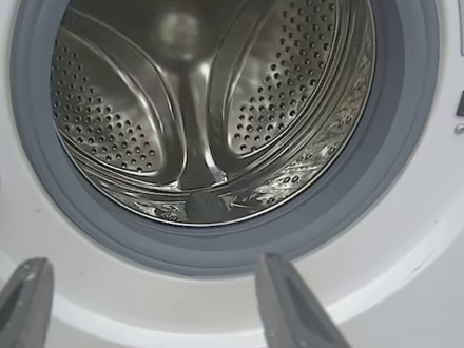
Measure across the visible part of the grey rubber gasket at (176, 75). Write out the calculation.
Physical size ≈ 33.8 cm
Edge pixels: (11, 75), (436, 75)
Size in the image = 436 - 11 = 425 px
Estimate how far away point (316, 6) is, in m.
0.721
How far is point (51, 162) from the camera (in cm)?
43.5
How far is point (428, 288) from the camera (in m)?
0.497
